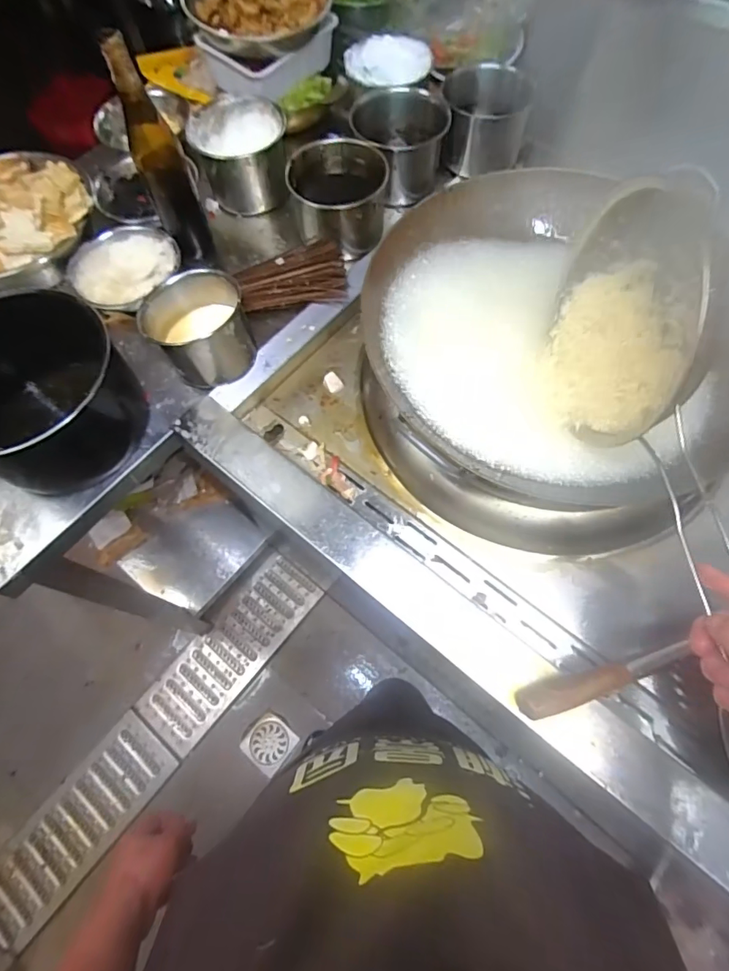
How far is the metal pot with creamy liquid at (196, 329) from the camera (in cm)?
68.2
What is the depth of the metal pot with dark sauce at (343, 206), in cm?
77.1
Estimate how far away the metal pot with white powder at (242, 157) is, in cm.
82.1
